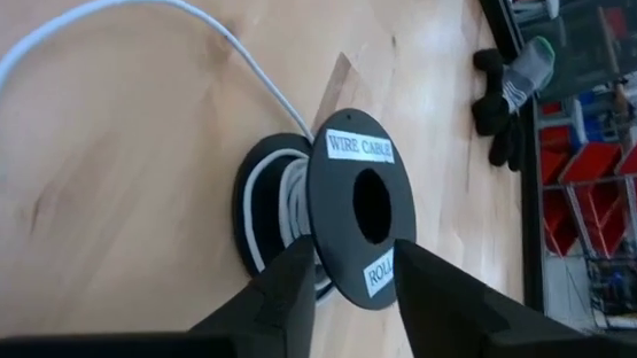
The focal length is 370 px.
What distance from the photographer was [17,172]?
80 millimetres

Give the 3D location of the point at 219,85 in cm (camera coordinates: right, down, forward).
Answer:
(-3.3, -3.1, 12.6)

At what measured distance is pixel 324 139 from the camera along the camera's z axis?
10.7 cm

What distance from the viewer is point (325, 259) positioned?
0.317 ft

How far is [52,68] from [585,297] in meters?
4.43

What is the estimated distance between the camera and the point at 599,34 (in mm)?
1806

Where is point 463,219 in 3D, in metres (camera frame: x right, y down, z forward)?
(0.114, 0.032, 0.290)

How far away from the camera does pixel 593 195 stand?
8.215 feet

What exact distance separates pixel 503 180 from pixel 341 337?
1.055ft

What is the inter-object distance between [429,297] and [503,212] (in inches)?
13.84

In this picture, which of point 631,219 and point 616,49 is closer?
point 616,49

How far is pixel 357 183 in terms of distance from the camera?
0.390 feet

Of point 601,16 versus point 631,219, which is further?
point 631,219

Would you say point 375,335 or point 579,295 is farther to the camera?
point 579,295

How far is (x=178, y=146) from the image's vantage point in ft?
0.36

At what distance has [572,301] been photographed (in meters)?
3.52

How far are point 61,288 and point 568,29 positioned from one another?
2302mm
